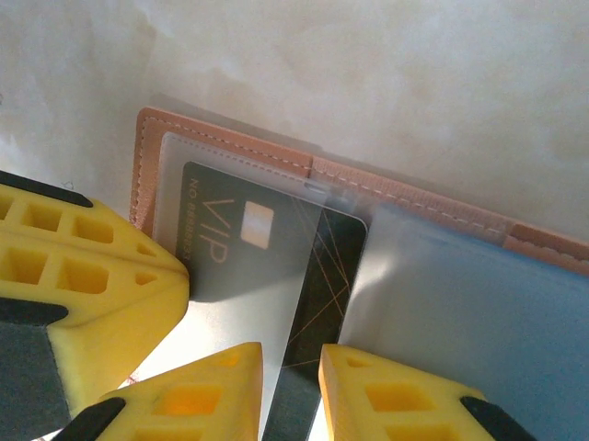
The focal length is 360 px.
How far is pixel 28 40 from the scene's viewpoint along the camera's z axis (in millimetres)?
139

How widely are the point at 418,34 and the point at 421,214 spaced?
0.118ft

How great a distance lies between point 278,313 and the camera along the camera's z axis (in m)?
0.10

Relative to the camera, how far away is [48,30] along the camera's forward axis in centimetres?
13.2

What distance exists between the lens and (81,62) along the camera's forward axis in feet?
0.41

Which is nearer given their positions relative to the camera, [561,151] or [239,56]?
[561,151]

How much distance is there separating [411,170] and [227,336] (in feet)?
0.24

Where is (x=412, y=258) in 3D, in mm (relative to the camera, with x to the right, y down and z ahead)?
(24, 7, 74)

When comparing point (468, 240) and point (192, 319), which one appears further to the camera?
point (192, 319)

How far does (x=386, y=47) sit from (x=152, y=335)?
0.09 meters

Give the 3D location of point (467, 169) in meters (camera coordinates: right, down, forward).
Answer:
(0.035, -0.011, 0.072)

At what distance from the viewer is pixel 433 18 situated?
69 mm

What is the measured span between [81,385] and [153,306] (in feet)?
0.07

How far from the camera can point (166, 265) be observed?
10.2 centimetres

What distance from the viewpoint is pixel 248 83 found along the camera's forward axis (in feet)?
0.31

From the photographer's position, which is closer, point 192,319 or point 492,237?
point 492,237

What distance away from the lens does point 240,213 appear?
9.7cm
